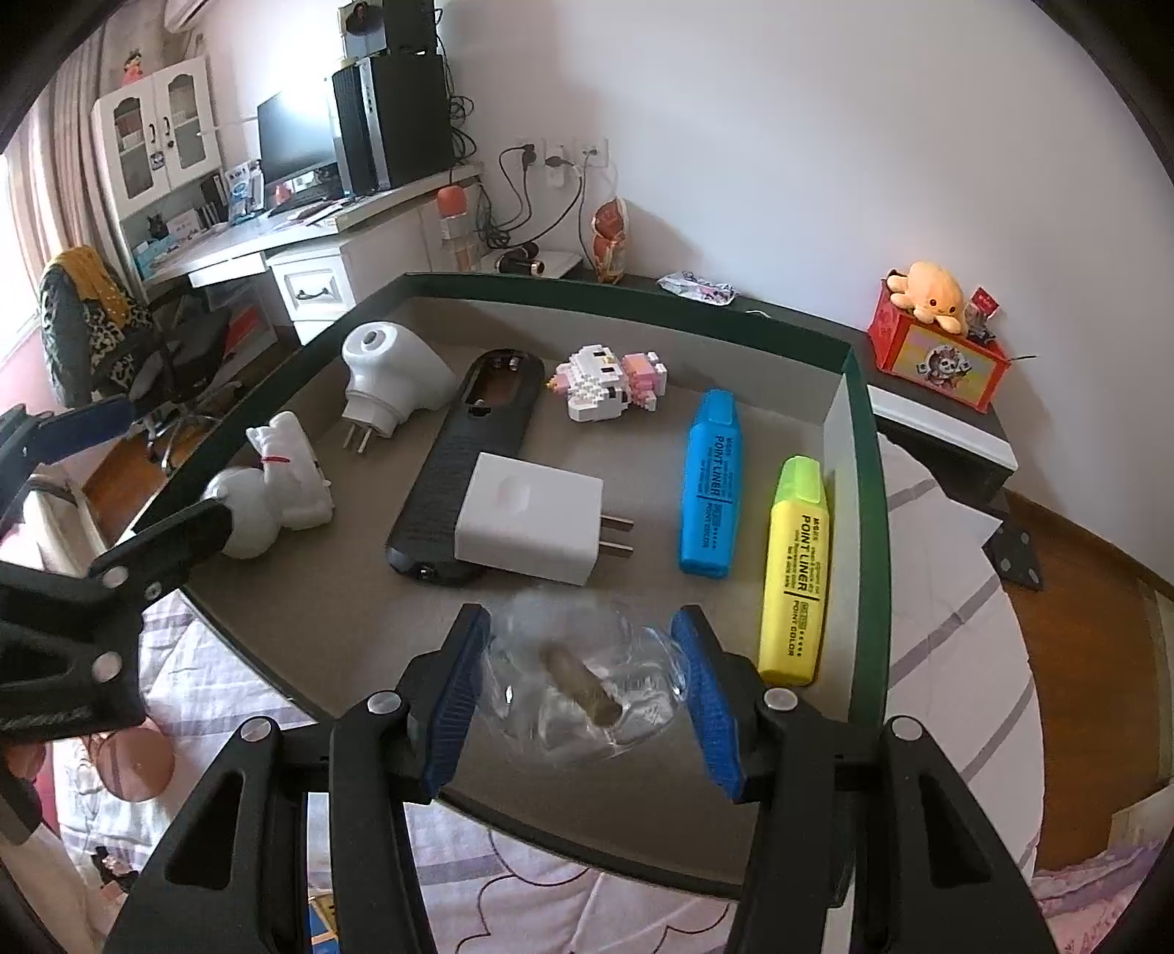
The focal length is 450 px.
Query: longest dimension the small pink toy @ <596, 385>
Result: approx. 6 cm
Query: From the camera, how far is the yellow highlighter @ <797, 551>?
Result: approx. 15 cm
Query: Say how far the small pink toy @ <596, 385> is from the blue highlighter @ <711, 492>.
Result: approx. 7 cm
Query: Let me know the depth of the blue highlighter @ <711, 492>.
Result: approx. 18 cm
